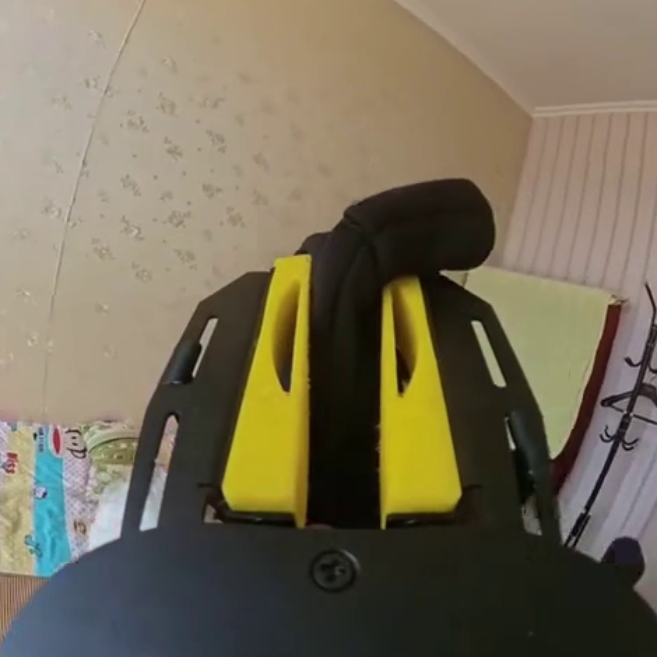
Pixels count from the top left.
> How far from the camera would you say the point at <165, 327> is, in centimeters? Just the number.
161.9
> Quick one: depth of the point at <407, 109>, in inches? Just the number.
77.1
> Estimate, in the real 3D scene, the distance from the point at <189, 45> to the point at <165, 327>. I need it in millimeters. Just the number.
1211
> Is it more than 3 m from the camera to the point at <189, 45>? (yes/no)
no
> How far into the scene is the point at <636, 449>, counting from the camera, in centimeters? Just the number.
176.2
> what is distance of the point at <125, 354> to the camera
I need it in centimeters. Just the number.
155.2
